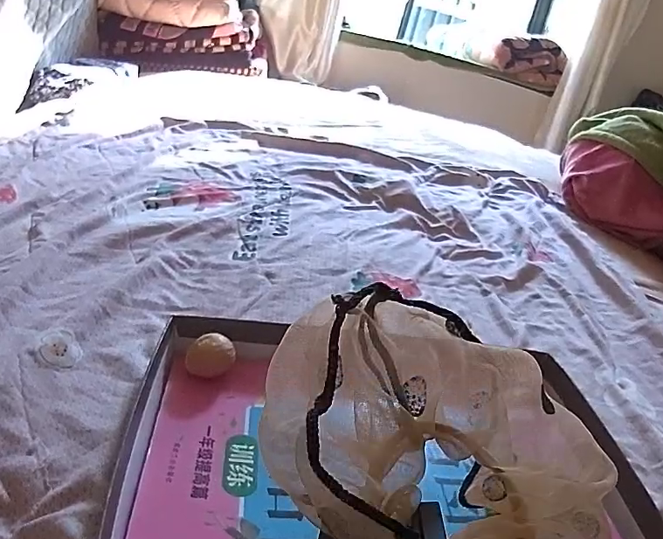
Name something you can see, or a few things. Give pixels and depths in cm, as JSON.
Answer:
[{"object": "small round snack", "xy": [210, 355], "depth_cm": 35.6}, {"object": "shallow box", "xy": [135, 460], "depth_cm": 27.0}, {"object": "crumpled sheer pouch", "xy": [441, 425], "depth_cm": 10.8}]

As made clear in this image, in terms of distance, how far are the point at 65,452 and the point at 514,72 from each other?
3.08 m

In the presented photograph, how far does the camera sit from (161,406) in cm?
32.7

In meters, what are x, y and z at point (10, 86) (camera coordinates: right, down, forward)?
(-0.737, -0.456, 1.037)

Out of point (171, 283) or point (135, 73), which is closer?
point (171, 283)

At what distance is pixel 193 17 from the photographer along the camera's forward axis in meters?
1.70

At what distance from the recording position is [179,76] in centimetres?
149.1

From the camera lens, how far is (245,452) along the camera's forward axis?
30.4 centimetres

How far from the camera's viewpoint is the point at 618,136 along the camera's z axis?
1.00 m

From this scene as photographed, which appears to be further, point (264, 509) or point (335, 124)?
point (335, 124)

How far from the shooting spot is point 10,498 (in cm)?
24.0

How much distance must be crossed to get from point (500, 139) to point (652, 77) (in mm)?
2082

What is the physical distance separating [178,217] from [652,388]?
1.747 ft

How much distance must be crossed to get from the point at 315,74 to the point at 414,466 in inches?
105.86

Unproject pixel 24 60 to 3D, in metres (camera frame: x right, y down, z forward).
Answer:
(-0.737, -0.536, 1.085)

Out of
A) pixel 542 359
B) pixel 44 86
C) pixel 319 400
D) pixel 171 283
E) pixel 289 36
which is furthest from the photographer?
pixel 289 36

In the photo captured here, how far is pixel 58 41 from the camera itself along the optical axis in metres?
1.28

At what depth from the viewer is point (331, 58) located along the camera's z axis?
261.1 centimetres
